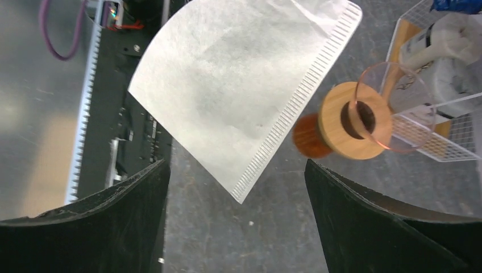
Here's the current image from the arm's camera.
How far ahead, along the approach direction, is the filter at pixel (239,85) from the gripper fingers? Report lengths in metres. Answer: 0.020
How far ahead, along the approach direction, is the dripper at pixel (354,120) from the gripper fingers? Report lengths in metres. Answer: 0.133
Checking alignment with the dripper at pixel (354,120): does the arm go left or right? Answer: right
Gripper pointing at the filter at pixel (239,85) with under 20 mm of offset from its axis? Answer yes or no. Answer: no
